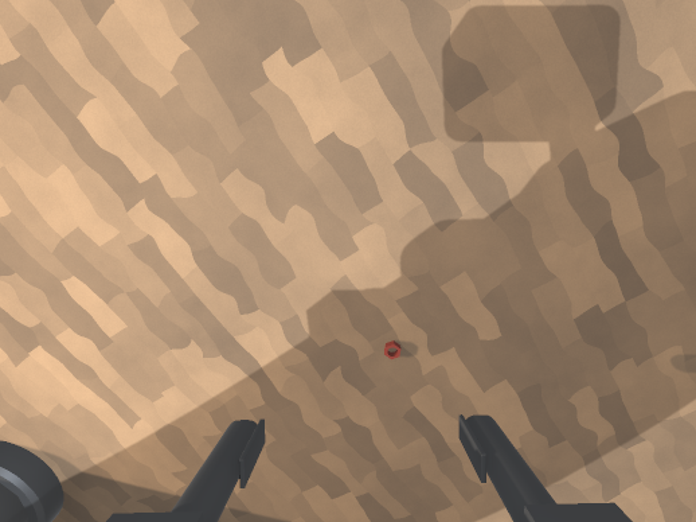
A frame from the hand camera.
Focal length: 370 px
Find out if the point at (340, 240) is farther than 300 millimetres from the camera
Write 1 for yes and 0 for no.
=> 0
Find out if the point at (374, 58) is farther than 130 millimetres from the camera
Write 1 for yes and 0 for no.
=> 1
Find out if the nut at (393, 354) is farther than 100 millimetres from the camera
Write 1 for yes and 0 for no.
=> 1
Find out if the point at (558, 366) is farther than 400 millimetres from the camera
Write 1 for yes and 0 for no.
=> 0
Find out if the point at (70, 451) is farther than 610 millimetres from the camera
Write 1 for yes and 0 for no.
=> 0
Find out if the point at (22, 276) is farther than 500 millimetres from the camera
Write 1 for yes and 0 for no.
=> 0
